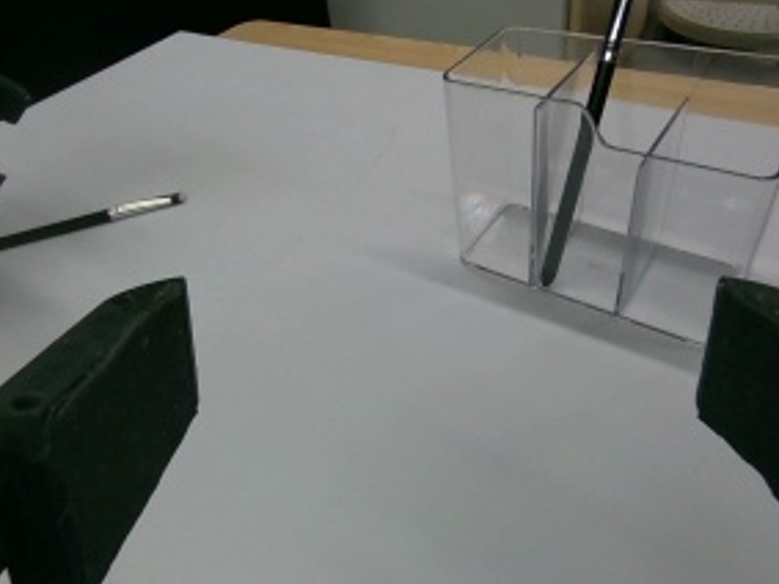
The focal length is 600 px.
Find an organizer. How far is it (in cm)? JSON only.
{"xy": [708, 108], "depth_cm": 24.5}
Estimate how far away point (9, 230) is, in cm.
39.3
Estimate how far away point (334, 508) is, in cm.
21.9
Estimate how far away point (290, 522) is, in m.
0.217
